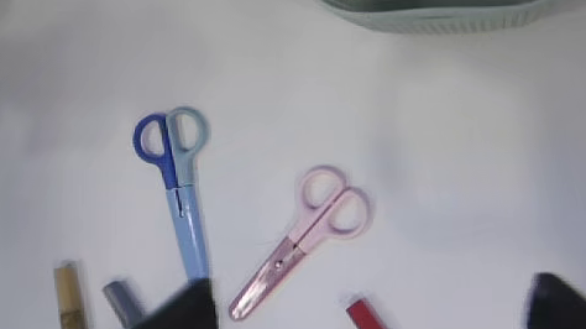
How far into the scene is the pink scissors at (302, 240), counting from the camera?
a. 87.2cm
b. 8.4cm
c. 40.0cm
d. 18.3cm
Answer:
c.
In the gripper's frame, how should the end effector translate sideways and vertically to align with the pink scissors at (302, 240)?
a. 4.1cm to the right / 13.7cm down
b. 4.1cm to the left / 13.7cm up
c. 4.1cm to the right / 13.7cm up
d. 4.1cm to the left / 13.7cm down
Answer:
d.
